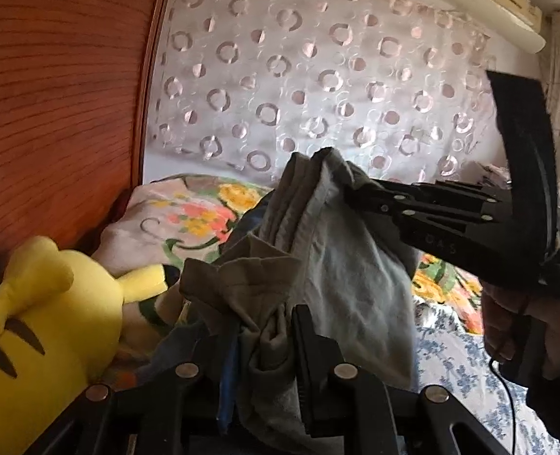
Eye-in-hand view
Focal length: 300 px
So which is further, the wooden wardrobe located at (48, 86) or pixel (336, 411)?
Farther: the wooden wardrobe located at (48, 86)
Guess how far pixel (494, 114) is from the lens.
Approximately 157.3 cm.
what depth is pixel (424, 84) at
It's 158.4 cm away.
